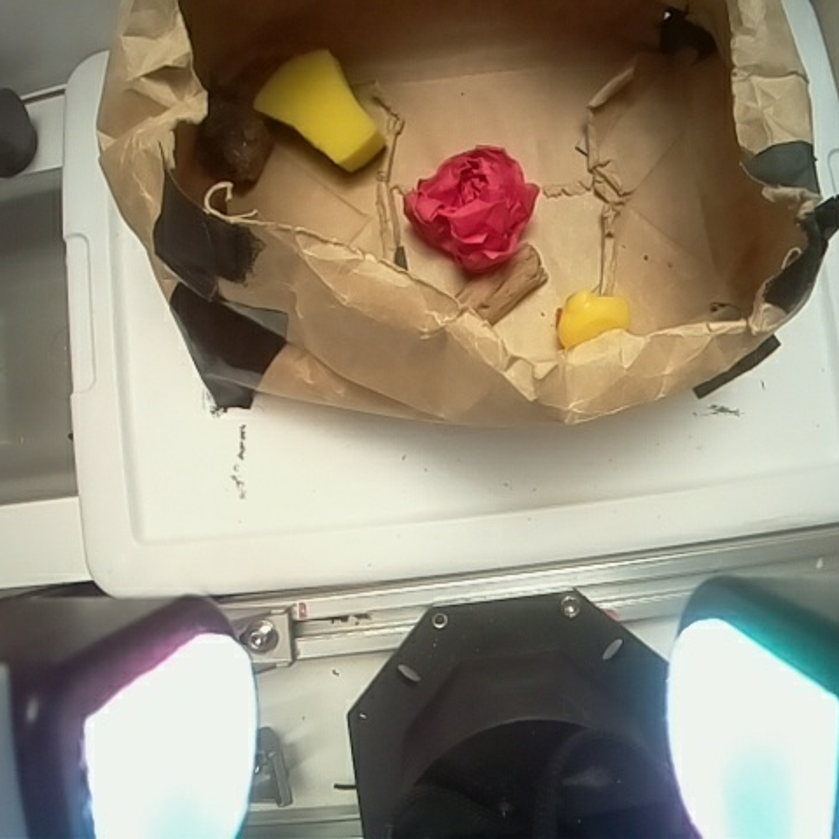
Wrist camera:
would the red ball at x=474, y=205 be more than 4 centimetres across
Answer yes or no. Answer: Yes.
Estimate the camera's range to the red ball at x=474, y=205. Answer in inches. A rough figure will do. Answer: 10 inches.
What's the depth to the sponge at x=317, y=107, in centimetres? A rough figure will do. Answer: 26 centimetres.
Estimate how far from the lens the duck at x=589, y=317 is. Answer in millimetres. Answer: 263 millimetres.
